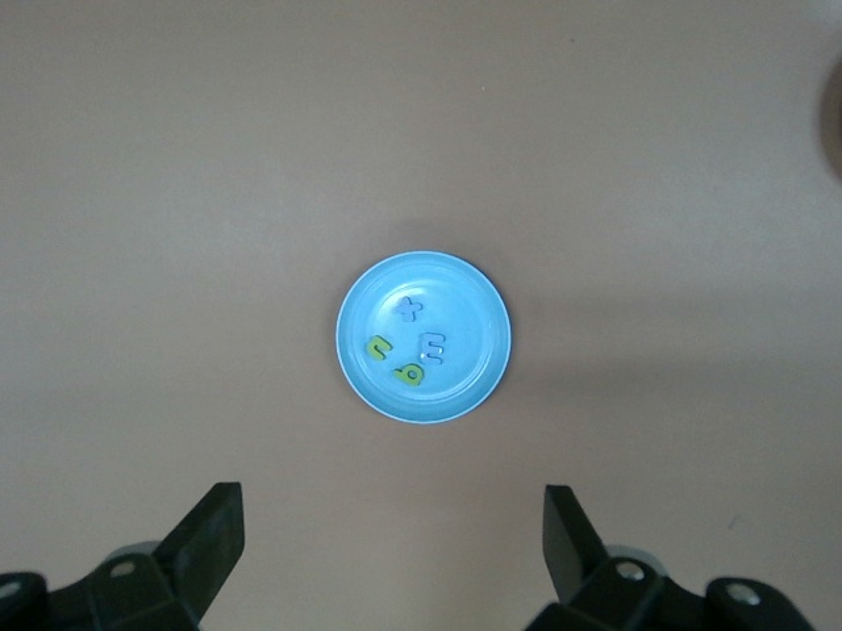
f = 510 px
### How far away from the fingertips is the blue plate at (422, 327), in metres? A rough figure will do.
0.44 metres, roughly.

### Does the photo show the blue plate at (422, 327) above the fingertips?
Yes.

